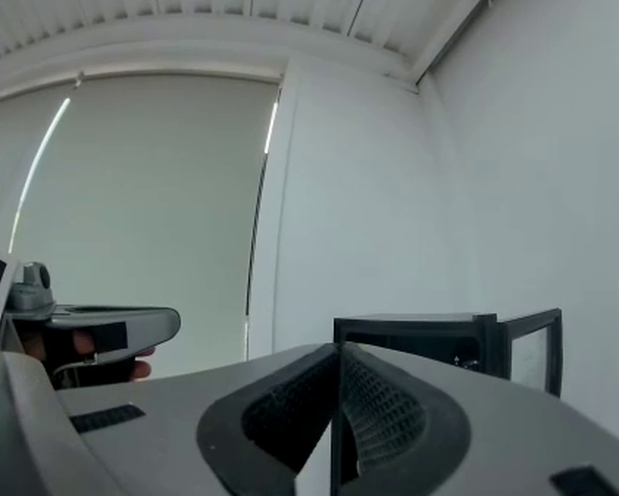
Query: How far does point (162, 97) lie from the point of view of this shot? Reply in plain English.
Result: Measured from the camera, point (162, 97) is 1.243 m away.
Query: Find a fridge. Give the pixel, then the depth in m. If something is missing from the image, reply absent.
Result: (430, 337), 0.459 m
